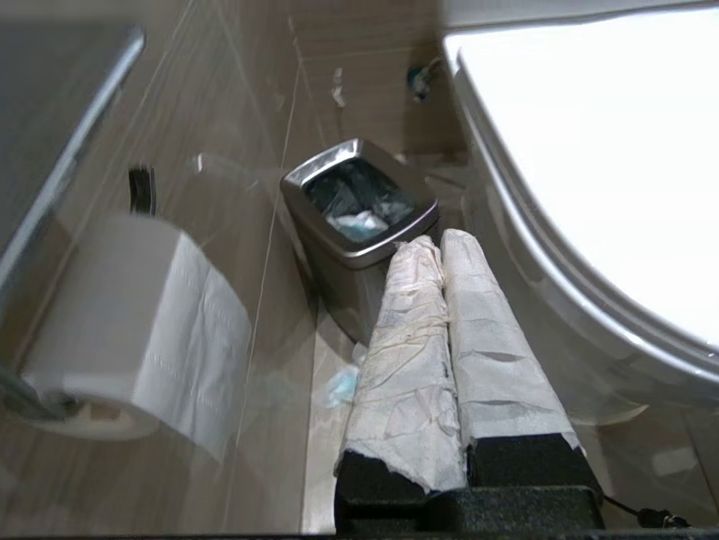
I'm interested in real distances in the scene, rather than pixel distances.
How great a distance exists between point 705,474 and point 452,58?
70.5 cm

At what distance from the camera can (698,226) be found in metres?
0.41

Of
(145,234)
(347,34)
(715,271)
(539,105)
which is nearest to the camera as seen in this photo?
(145,234)

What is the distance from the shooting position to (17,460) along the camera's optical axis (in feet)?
0.91

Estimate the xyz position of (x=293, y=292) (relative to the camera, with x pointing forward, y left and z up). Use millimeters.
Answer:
(824, 110, -38)

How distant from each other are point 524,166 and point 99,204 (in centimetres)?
37.8

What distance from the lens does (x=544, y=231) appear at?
459 mm

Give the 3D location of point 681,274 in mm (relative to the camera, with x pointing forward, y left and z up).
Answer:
(386, -267, -4)

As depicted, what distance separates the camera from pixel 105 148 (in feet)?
1.21

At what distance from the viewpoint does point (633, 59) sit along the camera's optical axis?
561 mm

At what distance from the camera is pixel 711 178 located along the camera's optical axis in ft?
1.43

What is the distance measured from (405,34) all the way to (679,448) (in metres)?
0.87

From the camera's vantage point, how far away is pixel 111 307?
24.7 cm

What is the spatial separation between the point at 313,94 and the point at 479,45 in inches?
19.41

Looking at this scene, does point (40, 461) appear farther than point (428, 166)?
No

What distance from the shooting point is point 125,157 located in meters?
0.39

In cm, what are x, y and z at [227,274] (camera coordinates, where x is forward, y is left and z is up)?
(55.9, 14.8, -0.5)

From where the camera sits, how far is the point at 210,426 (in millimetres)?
287

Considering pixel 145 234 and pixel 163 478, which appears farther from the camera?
pixel 163 478

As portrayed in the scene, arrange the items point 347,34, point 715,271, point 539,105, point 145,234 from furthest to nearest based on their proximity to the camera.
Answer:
1. point 347,34
2. point 539,105
3. point 715,271
4. point 145,234

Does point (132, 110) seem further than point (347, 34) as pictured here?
No

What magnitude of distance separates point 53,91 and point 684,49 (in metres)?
0.65

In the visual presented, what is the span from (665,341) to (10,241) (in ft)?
1.38
